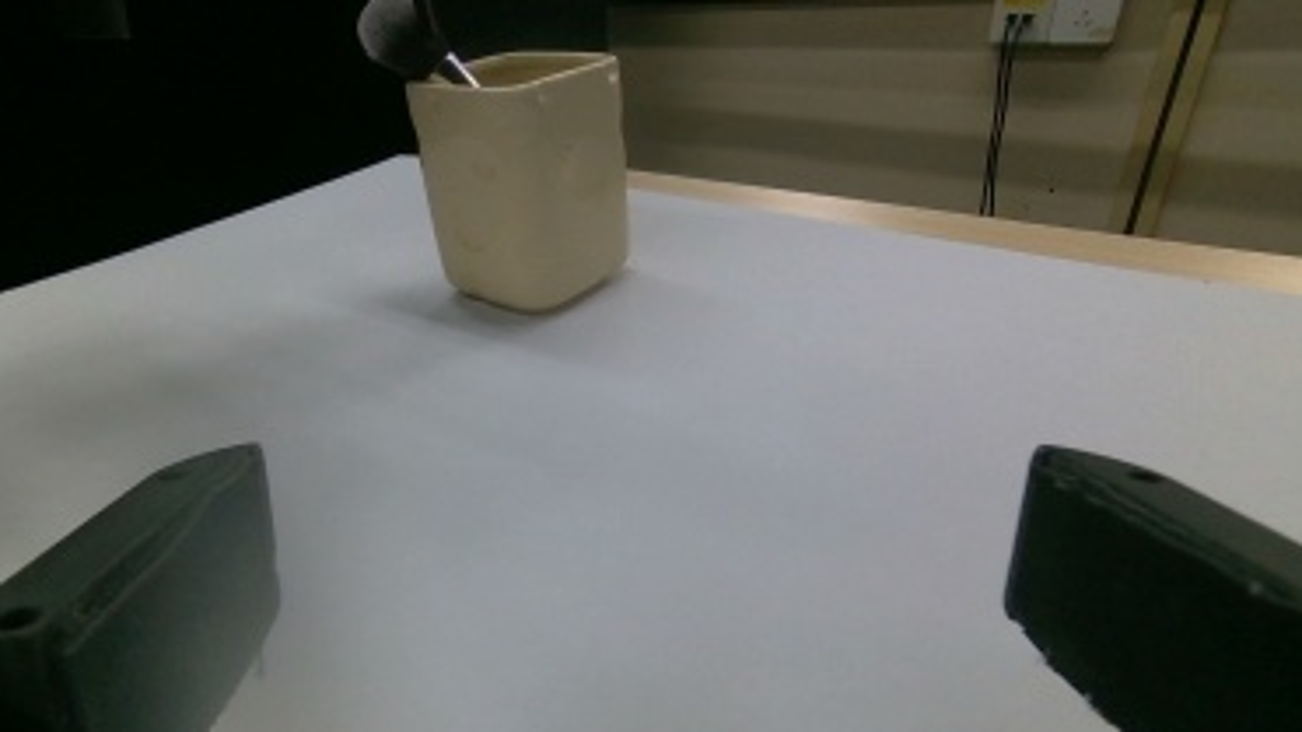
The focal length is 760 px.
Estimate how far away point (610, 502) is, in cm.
25.5
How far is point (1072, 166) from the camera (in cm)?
125.7
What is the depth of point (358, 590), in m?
0.233
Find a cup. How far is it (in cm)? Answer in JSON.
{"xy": [523, 180], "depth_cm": 33.6}
